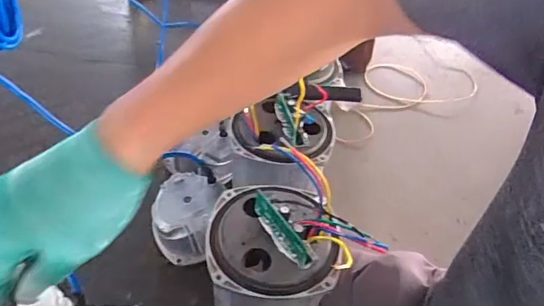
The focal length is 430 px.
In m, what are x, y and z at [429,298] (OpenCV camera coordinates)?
(0.140, 0.130, 0.384)

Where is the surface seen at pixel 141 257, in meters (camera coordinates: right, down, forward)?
(-0.197, 0.158, 0.651)

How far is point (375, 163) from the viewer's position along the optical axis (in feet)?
7.473

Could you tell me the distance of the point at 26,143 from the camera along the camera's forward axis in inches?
32.78

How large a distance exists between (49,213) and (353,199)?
2122 millimetres

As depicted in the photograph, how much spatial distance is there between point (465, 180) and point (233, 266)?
2.239 metres

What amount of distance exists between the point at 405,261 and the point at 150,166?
1.652 ft

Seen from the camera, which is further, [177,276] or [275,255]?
[177,276]

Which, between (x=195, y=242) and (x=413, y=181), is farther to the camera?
(x=413, y=181)

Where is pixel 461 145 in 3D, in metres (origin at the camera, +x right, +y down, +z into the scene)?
(1.076, -0.044, 2.450)

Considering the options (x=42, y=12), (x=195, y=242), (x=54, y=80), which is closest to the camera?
(x=195, y=242)

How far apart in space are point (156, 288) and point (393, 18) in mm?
504

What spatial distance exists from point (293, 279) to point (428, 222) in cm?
209.6

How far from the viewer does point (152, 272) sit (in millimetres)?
648

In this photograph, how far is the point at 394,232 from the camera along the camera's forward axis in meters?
2.296

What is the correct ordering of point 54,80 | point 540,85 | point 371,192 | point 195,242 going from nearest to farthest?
point 540,85 → point 195,242 → point 54,80 → point 371,192

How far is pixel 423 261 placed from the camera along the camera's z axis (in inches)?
27.35

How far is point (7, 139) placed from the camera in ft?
2.726

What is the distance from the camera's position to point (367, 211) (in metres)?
2.310

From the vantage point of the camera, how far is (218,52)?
30.6cm

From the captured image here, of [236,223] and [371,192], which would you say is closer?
[236,223]

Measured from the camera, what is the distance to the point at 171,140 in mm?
313
